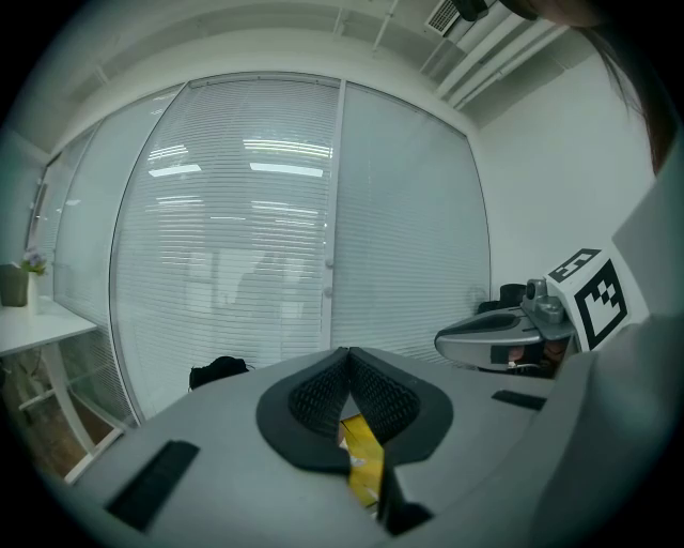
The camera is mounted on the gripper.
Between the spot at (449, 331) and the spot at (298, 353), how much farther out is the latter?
Around 41.8 cm

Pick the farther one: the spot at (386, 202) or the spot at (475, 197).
The spot at (475, 197)

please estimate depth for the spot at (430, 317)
Around 72.8 cm

